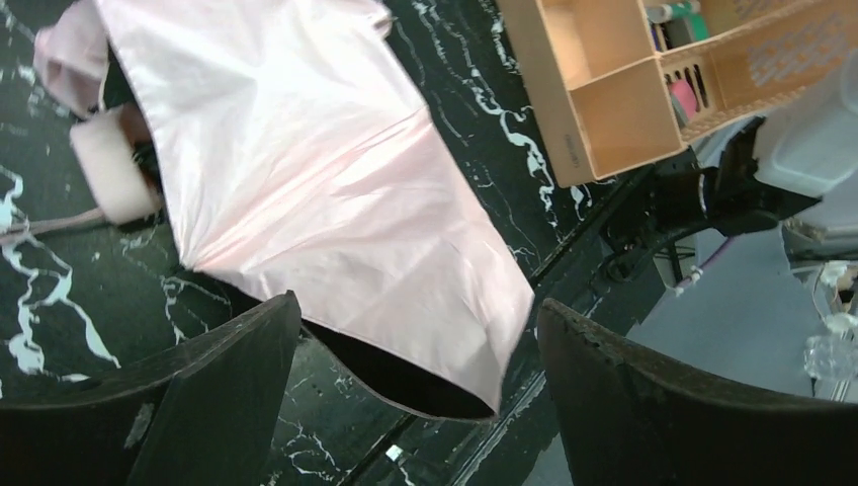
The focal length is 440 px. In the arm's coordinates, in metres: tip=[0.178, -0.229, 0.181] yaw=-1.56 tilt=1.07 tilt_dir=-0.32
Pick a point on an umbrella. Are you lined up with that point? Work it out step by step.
Umbrella: at (320, 199)
Spot straight below the gripper: (355, 297)
Error right in the image ≈ -0.012 m
Error up in the image ≈ 0.046 m
Image right, in the arm's axes = (cos(yaw), sin(yaw)) = (cos(-1.56), sin(-1.56)) = (0.011, -1.000)
Image up, in the arm's axes = (-sin(yaw), cos(yaw)) = (1.000, 0.011)
Move = error right × image right + error up × image up = -0.012 × (0.011, -1.000) + 0.046 × (1.000, 0.011) = (0.046, 0.013) m
New position = tip + move = (0.178, -0.229) + (0.046, 0.013) = (0.224, -0.216) m
Distance to move = √(0.046² + 0.013²) = 0.048 m
Lined up (within 0.02 m)? 0.048 ≥ 0.02, so no
